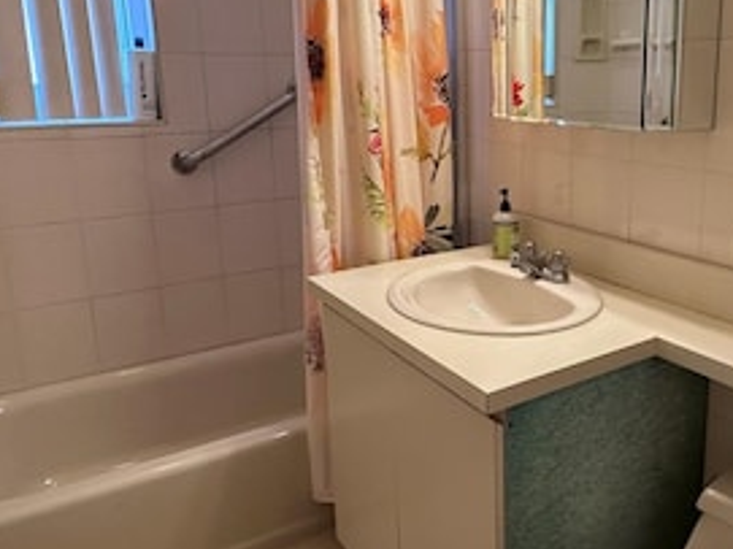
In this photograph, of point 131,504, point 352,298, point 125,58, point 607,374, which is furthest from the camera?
point 125,58

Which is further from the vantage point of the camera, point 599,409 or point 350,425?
point 350,425

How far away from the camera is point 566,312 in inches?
52.5

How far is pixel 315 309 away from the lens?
172 cm

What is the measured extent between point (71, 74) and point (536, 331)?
1.64 metres

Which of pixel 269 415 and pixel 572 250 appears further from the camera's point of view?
pixel 269 415

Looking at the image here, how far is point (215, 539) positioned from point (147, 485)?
249 millimetres

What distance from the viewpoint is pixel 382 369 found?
4.45 feet

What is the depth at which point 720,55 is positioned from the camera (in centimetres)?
111

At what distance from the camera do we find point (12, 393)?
7.48ft

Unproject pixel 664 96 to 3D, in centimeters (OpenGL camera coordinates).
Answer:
(54, 33, -116)

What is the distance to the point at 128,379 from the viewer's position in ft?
7.74

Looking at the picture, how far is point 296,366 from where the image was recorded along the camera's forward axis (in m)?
2.52

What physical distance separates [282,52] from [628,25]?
52.8 inches

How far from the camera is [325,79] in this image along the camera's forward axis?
5.37ft

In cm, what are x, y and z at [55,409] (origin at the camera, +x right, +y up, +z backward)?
(-86, -38, -229)

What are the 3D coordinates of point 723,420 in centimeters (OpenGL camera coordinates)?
(68, -28, -123)

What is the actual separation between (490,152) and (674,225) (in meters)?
0.62

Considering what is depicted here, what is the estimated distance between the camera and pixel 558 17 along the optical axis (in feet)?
4.64

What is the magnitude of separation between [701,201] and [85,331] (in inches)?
72.7

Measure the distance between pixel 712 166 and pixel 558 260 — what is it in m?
0.39

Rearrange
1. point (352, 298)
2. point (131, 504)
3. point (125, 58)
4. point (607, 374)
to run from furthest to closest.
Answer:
point (125, 58)
point (131, 504)
point (352, 298)
point (607, 374)

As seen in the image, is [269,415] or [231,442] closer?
[231,442]
